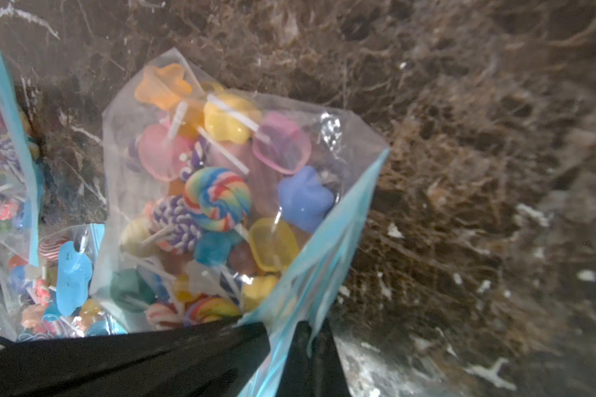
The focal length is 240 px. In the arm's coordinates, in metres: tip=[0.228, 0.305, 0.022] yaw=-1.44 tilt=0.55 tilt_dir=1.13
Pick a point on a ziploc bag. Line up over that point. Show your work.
Ziploc bag: pixel (51, 309)
Spot straight below the gripper: (328, 312)
Error right in the picture ≈ -0.248 m
Error up in the picture ≈ -0.062 m
Picture right, in the arm's axes = (cos(yaw), sin(yaw)) = (cos(-1.44), sin(-1.44)) = (0.130, -0.991)
Picture up, in the arm's axes = (-sin(yaw), cos(yaw)) = (0.991, 0.130)
Move = error right * picture right + error up * picture up = -0.248 * (0.130, -0.991) + (-0.062) * (0.991, 0.130) = (-0.094, 0.238) m
New position = tip + move = (0.228, 0.305) + (-0.094, 0.238) = (0.134, 0.543) m
Length of the move = sqrt((-0.094)^2 + 0.238^2) = 0.256 m
Already lined up (within 0.02 m)? 0.256 >= 0.02, so no
